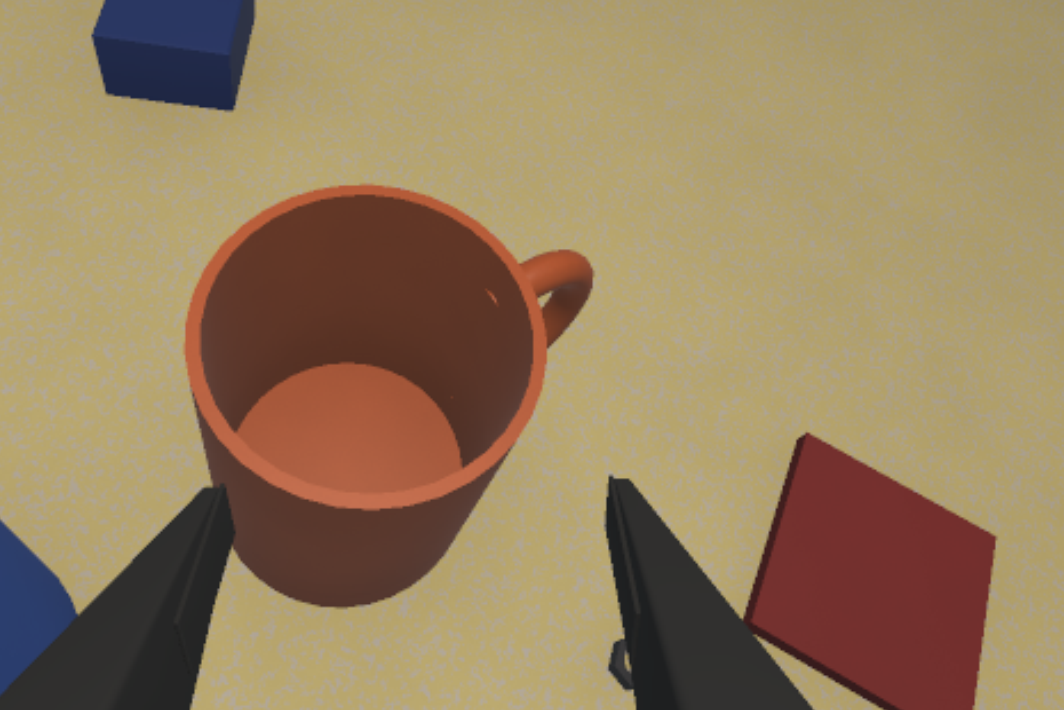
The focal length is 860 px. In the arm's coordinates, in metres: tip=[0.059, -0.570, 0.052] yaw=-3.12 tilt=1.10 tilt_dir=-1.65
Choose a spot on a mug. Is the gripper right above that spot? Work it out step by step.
Mug: pixel (367, 381)
Where the gripper would land if lowered straight down: (361, 634)
Gap right in the picture ≈ -0.002 m
Gap up in the picture ≈ 0.075 m
Picture right, in the arm's axes = (cos(yaw), sin(yaw)) = (cos(-3.12), sin(-3.12)) = (-1.000, -0.022)
Picture up, in the arm's axes = (-sin(yaw), cos(yaw)) = (0.022, -1.000)
Move = gap right * picture right + gap up * picture up = -0.002 * (-1.000, -0.022) + 0.075 * (0.022, -1.000) = (0.004, -0.075) m
New position = tip + move = (0.059, -0.570) + (0.004, -0.075) = (0.063, -0.645) m
Distance to move = sqrt(0.004^2 + (-0.075)^2) = 0.075 m
Lined up (within 0.02 m)? 0.075 >= 0.02, so no
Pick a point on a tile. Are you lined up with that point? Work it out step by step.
Tile: pixel (875, 589)
Where the gripper would land if lowered straight down: (361, 634)
Gap right in the picture ≈ 0.159 m
Gap up in the picture ≈ 0.015 m
Picture right, in the arm's axes = (cos(yaw), sin(yaw)) = (cos(-3.12), sin(-3.12)) = (-1.000, -0.022)
Picture up, in the arm's axes = (-sin(yaw), cos(yaw)) = (0.022, -1.000)
Move = gap right * picture right + gap up * picture up = 0.159 * (-1.000, -0.022) + 0.015 * (0.022, -1.000) = (-0.159, -0.018) m
New position = tip + move = (0.059, -0.570) + (-0.159, -0.018) = (-0.100, -0.588) m
Distance to move = sqrt((-0.159)^2 + (-0.018)^2) = 0.160 m
Lined up (within 0.02 m)? 0.160 >= 0.02, so no
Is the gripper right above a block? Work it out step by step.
Block: pixel (177, 24)
Where the gripper would land if lowered straight down: (361, 634)
Gap right in the picture ≈ -0.080 m
Gap up in the picture ≈ 0.196 m
Picture right, in the arm's axes = (cos(yaw), sin(yaw)) = (cos(-3.12), sin(-3.12)) = (-1.000, -0.022)
Picture up, in the arm's axes = (-sin(yaw), cos(yaw)) = (0.022, -1.000)
Move = gap right * picture right + gap up * picture up = -0.080 * (-1.000, -0.022) + 0.196 * (0.022, -1.000) = (0.084, -0.194) m
New position = tip + move = (0.059, -0.570) + (0.084, -0.194) = (0.143, -0.764) m
Distance to move = sqrt(0.084^2 + (-0.194)^2) = 0.211 m
Lined up (within 0.02 m)? 0.211 >= 0.02, so no
